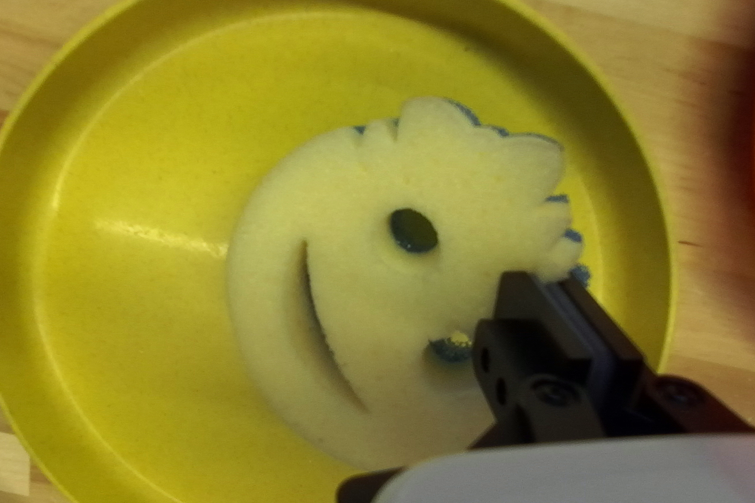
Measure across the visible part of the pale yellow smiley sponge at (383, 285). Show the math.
Actual span ≈ 10.2 cm
Endpoints: (302, 436), (475, 116)
Span in pixels = √((475 - 302)² + (436 - 116)²) = 364 px
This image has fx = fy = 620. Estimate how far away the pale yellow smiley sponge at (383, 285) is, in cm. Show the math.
Distance = focal length · actual span / span in pixels = 620 · 10.2 / 364 = 17.4 cm
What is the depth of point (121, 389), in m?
0.258
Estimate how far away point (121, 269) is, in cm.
23.7
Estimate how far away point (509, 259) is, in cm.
15.2
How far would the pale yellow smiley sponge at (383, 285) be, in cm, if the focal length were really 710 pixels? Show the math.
Distance = focal length · actual span / span in pixels = 710 · 10.2 / 364 = 19.9 cm
